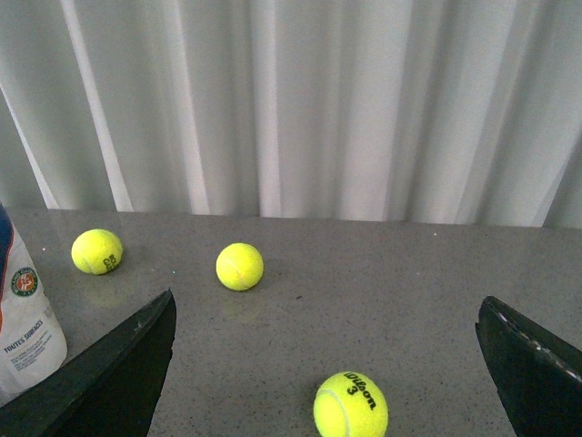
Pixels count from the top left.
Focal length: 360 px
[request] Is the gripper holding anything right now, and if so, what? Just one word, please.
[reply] Nothing
[request] Is the point at (263,205) or the ball at (350,404) the nearer one?
[reply] the ball at (350,404)
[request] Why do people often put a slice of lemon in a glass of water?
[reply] It gives the water a fresh, slightly tangy taste.
[request] is the camera less than 0.1 m away from the can at (23,319)
(Y/N)
[reply] N
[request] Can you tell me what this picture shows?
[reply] Three yellow tennis balls sit on a dark grey surface in front of a pale curtain, with a mostly white printed package at the left edge and two dark gripper fingers in the foreground.
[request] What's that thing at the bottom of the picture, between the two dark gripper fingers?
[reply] It's a yellow tennis ball with black lettering on it.
